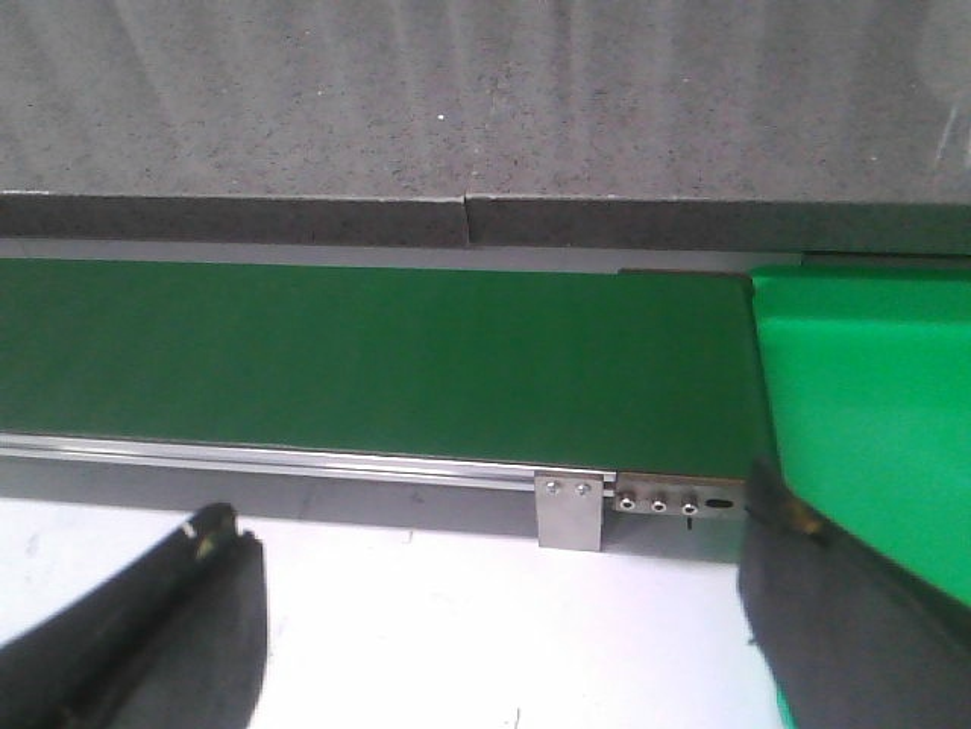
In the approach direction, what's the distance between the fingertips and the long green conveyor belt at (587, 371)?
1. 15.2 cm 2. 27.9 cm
2.
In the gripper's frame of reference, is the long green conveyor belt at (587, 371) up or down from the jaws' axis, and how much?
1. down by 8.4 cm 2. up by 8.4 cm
1.
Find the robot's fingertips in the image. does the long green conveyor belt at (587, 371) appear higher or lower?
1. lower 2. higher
2.
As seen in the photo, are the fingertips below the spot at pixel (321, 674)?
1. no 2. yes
1.
